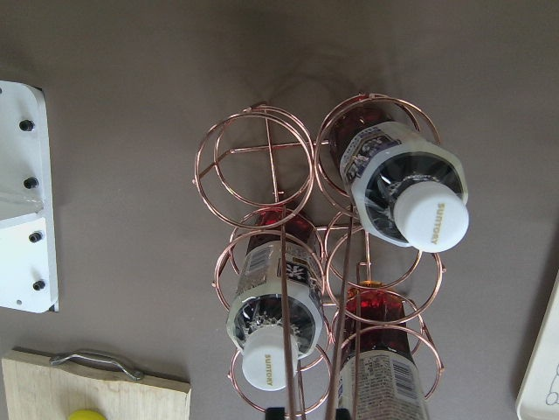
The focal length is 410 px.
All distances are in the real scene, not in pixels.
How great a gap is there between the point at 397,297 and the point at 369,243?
0.202 ft

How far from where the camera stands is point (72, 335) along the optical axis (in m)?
0.493

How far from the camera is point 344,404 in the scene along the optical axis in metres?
0.318

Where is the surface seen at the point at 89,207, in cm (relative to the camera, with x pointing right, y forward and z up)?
(-20.4, 43.6, 0.5)

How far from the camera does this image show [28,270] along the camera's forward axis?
44.9cm

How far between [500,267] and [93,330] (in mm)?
463

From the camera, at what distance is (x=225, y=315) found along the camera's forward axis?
46.4 centimetres

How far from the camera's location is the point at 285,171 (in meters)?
0.404

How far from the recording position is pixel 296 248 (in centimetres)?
34.1

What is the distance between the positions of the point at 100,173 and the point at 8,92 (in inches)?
4.28

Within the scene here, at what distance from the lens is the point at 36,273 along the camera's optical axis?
0.450m

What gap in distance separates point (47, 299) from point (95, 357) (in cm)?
9.2

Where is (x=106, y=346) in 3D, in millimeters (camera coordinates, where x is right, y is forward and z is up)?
(-210, 493, -162)

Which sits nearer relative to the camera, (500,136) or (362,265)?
(500,136)

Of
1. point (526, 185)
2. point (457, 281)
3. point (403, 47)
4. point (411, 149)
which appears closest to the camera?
point (411, 149)

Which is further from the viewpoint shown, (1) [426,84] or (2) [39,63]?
(2) [39,63]

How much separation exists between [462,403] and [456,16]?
1.368ft

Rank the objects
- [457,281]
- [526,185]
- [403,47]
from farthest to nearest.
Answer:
[457,281], [526,185], [403,47]

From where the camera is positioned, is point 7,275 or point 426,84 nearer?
point 426,84

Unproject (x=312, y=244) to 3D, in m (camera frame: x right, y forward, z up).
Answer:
(0.032, 0.400, -0.032)

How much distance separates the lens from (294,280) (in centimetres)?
28.8

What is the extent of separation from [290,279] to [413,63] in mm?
225

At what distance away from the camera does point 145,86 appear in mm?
390
